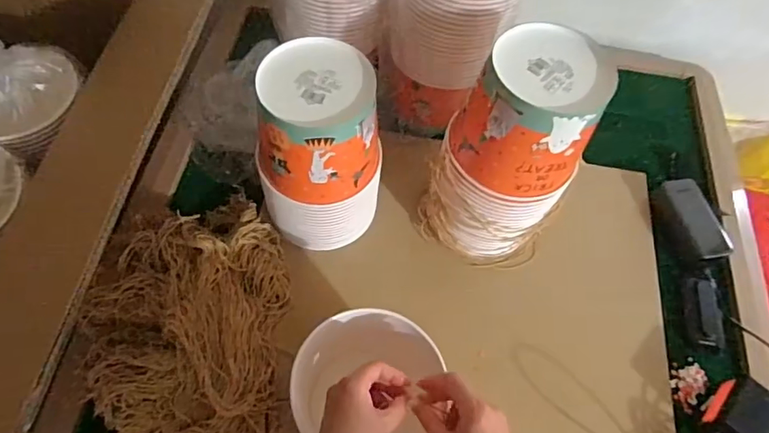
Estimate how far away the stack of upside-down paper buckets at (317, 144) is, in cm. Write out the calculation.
Edge pixels: (316, 36), (320, 251)
Actual size ~ 27.4 cm
Size in the image = sqrt((320 - 316)**2 + (251 - 36)**2) = 215 px
Focal length ~ 510 px
Distance = focal length * actual size / size in the image = 510 * 27.4 / 215 = 65.0 cm
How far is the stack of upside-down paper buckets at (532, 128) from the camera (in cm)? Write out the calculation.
Edge pixels: (579, 33), (454, 251)
Actual size ~ 32.1 cm
Size in the image = sqrt((579 - 454)**2 + (251 - 33)**2) = 251 px
Distance = focal length * actual size / size in the image = 510 * 32.1 / 251 = 65.2 cm
